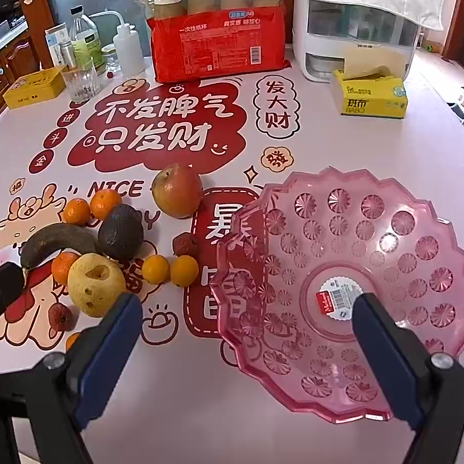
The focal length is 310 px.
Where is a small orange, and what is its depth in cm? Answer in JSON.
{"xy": [106, 199], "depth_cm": 39.0}
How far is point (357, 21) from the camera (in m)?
0.497
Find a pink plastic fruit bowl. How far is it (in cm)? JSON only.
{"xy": [329, 237], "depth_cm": 36.7}
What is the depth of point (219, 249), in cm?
30.0
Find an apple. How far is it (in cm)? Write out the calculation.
Position in the image: (176, 188)
Edge pixels: (159, 172), (196, 209)
Apparent size = sqrt((196 - 159)^2 + (209 - 172)^2) = 52 px
True size: about 6.8 cm
Depth = focal length * true size / apparent size = 310 * 6.8 / 52 = 40.5 cm
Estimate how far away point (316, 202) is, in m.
0.365
